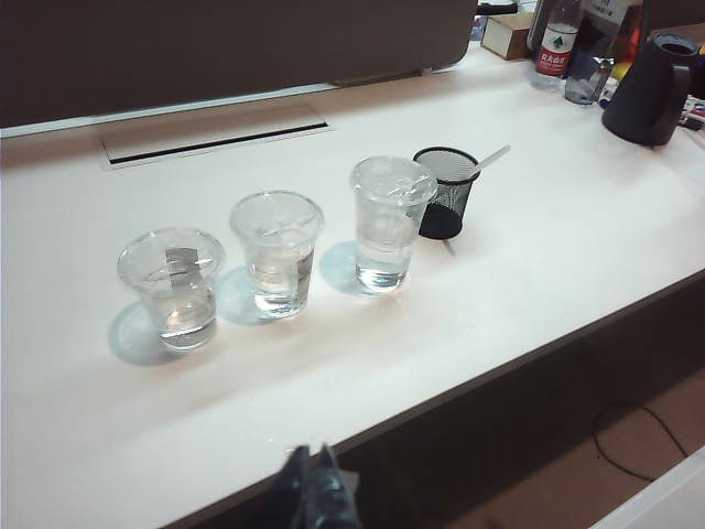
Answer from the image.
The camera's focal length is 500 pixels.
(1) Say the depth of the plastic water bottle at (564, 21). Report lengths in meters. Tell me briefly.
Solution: Somewhere near 1.084 m.
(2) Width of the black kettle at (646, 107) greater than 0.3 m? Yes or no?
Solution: No
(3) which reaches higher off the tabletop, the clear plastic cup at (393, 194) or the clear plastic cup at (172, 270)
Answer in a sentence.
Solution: It's the clear plastic cup at (393, 194).
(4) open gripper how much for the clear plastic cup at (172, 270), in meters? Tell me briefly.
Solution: About 0.087 m, judging by the image.
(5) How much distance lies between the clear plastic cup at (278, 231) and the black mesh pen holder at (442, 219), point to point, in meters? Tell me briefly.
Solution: ~0.276 m
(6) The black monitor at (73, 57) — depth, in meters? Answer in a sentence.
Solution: I'd estimate 0.774 m.
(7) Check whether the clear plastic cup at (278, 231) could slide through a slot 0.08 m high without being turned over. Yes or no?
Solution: No
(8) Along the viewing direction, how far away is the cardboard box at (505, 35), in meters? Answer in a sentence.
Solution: It's roughly 1.255 m from the lens.
